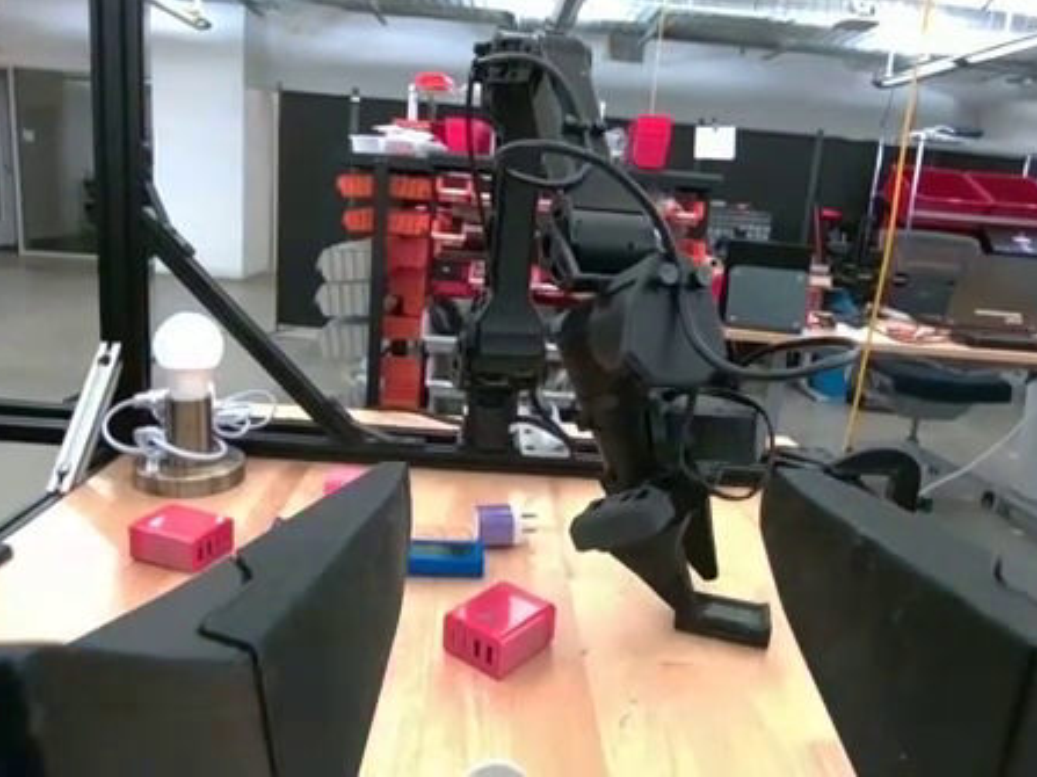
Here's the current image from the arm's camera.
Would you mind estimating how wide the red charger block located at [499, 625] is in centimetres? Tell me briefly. Something like 5.4 centimeters.
